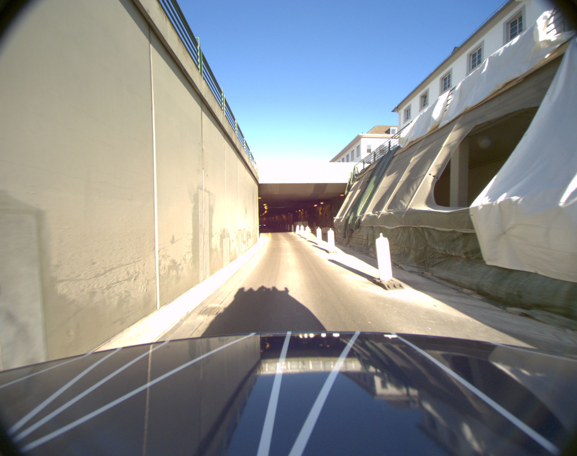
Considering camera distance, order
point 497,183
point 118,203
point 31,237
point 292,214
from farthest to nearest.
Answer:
point 292,214 → point 497,183 → point 118,203 → point 31,237

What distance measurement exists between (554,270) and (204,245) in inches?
267

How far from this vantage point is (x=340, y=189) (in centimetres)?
1877

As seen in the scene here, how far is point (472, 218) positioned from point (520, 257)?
39.6 inches

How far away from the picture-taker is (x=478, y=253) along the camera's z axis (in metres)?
4.24

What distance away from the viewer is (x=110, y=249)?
2696mm

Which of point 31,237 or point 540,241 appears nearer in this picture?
point 31,237

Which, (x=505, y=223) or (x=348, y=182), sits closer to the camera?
(x=505, y=223)

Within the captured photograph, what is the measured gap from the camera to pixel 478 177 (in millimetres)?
11897

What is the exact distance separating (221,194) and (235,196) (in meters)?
2.02

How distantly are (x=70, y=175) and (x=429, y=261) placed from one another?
7.57 m

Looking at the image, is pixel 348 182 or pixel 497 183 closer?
pixel 497 183

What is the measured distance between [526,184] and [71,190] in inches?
268

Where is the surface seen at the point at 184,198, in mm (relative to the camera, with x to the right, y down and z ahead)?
(-2376, -712, 4568)

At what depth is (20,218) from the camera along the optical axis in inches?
70.7

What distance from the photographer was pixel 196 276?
5.19 m

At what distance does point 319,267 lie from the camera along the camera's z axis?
26.2ft

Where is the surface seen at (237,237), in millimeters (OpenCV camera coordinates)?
(-2440, 349, 9505)

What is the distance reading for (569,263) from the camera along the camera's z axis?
8.97ft

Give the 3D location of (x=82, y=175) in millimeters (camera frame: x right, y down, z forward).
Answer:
(-2375, -627, 2323)

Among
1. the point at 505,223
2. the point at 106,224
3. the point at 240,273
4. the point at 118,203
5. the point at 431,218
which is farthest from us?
the point at 240,273

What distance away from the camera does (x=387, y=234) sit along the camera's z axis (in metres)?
8.29

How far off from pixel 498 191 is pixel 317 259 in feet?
22.1
